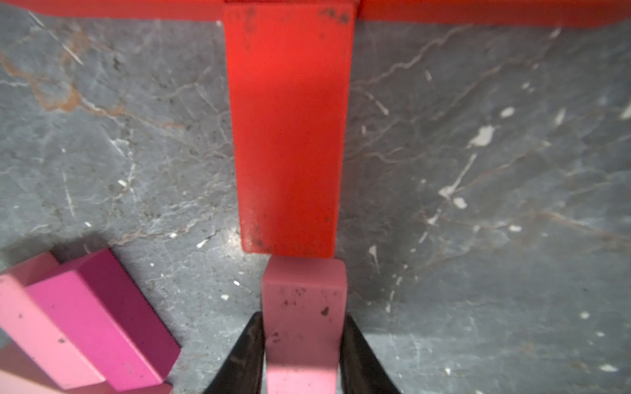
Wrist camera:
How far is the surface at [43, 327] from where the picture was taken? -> Approximately 98 millimetres.
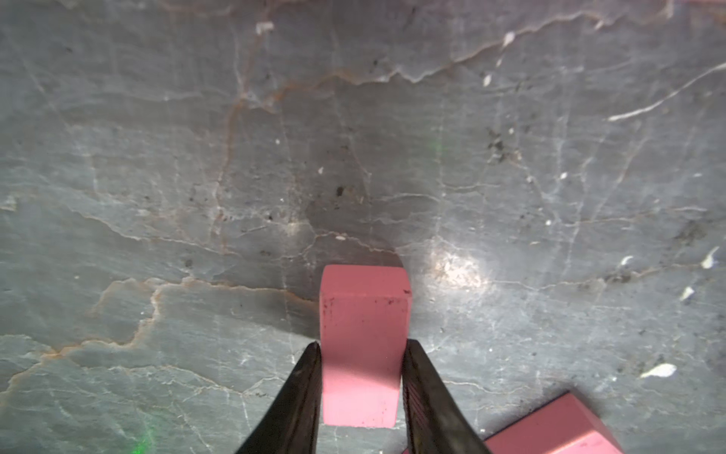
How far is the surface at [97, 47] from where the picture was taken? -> Approximately 67 millimetres.
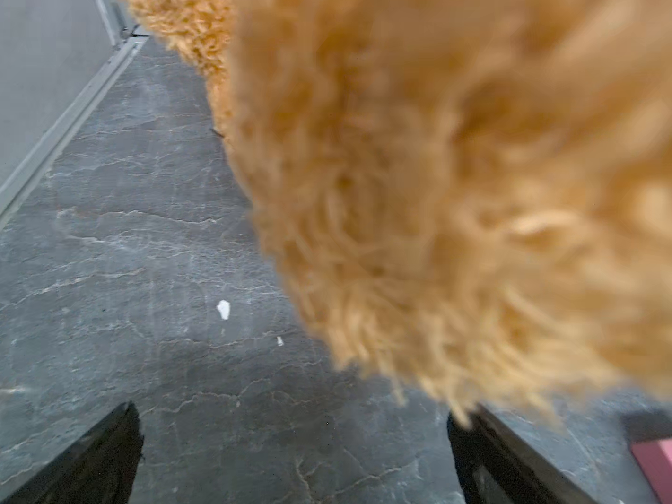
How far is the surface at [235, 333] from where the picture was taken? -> Approximately 157 millimetres.
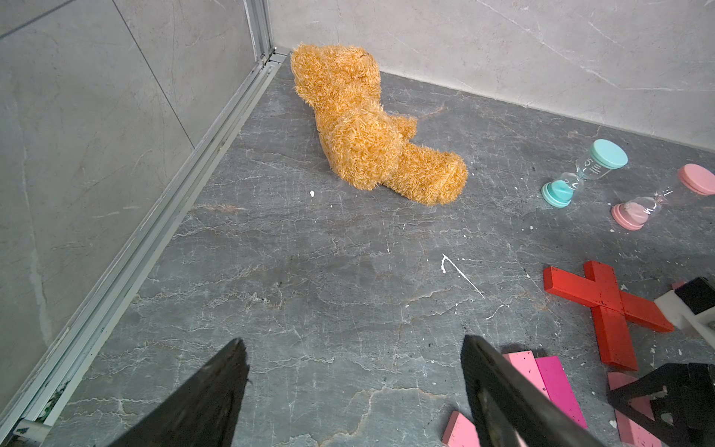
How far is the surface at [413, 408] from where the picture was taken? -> Approximately 248 millimetres.
